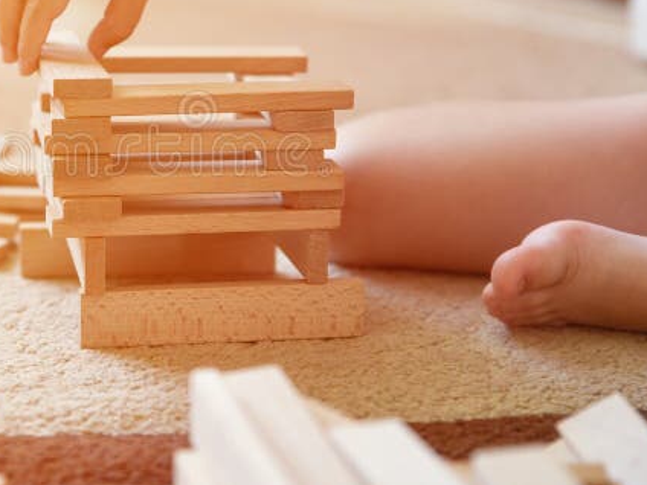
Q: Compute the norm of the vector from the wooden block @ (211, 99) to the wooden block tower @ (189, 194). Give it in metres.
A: 0.042 m
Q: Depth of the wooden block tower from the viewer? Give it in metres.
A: 0.837 m
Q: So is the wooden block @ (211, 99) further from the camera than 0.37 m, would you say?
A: yes
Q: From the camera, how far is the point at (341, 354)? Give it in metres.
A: 0.829 m
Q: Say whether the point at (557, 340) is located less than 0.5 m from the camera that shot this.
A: no
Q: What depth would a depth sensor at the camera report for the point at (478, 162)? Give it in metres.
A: 0.926 m
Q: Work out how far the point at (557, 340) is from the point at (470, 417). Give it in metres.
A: 0.082 m
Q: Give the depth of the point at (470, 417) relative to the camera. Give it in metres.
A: 0.777 m
